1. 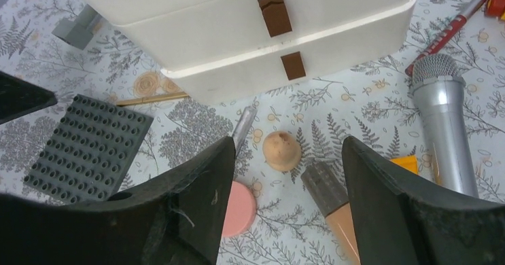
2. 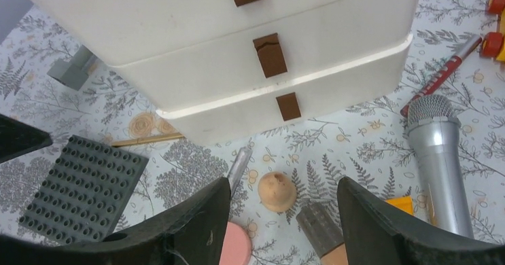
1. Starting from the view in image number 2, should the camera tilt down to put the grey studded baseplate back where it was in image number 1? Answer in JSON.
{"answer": "yes"}
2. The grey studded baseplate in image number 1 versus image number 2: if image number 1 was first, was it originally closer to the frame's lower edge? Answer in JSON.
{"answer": "no"}
